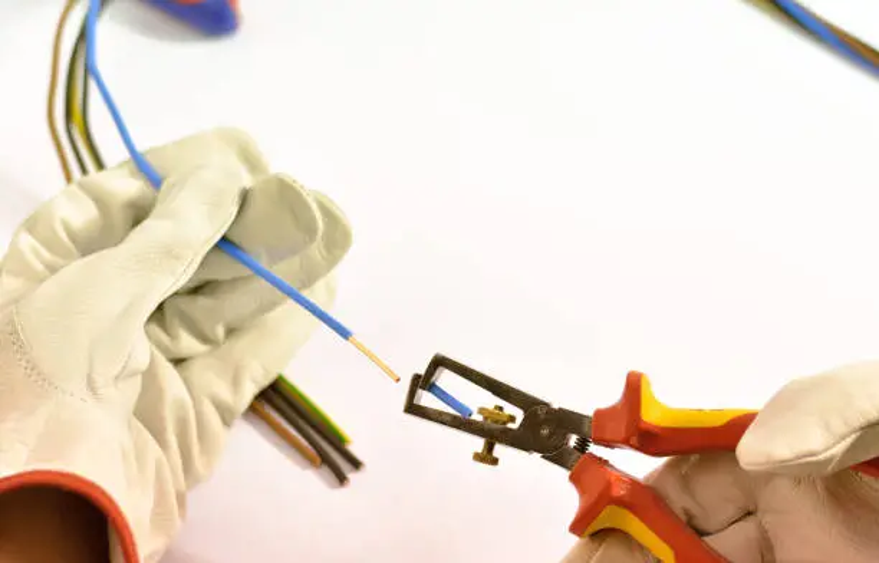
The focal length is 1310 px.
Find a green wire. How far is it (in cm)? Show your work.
Pixel: (313, 408)
Opposite edges: (277, 375), (349, 443)
Size in pixels = √((349 − 277)² + (443 − 375)²) = 99 px
Physical size ≈ 3.8 cm
Depth = focal length × physical size ÷ size in pixels = 1310 × 3.8 ÷ 99 = 50.3 cm
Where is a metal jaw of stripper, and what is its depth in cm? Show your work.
Pixel: (494, 424)
Opposite edges: (410, 382), (588, 447)
Size in pixels = √((588 − 410)² + (447 − 382)²) = 189 px
Physical size ≈ 6.1 cm
Depth = focal length × physical size ÷ size in pixels = 1310 × 6.1 ÷ 189 = 42.3 cm
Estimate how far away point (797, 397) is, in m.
0.357
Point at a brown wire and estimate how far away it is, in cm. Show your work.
Pixel: (285, 433)
Opposite edges: (253, 402), (321, 464)
Size in pixels = √((321 − 253)² + (464 − 402)²) = 92 px
Physical size ≈ 3.5 cm
Depth = focal length × physical size ÷ size in pixels = 1310 × 3.5 ÷ 92 = 49.8 cm
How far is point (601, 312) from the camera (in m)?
0.534
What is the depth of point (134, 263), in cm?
43.6
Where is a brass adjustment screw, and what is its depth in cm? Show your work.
Pixel: (489, 444)
Opposite edges: (483, 463), (499, 405)
Size in pixels = √((499 − 483)² + (463 − 405)²) = 60 px
Physical size ≈ 1.9 cm
Depth = focal length × physical size ÷ size in pixels = 1310 × 1.9 ÷ 60 = 41.5 cm
